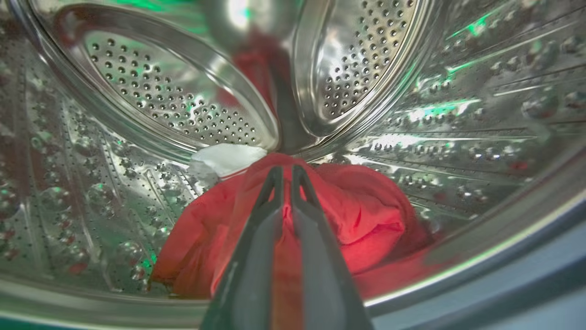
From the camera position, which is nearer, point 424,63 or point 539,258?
point 539,258

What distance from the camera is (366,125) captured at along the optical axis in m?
0.41

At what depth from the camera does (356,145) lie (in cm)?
40.7

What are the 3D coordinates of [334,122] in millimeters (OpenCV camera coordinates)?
(79, -68, 418)

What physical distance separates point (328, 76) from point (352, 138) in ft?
0.39

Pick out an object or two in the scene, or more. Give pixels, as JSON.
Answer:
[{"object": "perforated steel drum", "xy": [151, 101]}]

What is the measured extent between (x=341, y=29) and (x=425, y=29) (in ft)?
0.42

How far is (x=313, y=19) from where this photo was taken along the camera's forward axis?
0.32m

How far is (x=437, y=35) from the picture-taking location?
32.9 cm

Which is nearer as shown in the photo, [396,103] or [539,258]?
[539,258]

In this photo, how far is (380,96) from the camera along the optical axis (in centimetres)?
38.8

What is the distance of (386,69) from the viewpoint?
0.36 meters

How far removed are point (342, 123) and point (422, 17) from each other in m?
0.20

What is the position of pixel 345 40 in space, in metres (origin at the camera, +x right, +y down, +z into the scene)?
(0.083, -0.183, 0.343)

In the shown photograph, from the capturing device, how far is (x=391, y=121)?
1.235ft

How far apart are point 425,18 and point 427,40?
32mm

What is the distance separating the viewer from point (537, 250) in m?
0.11
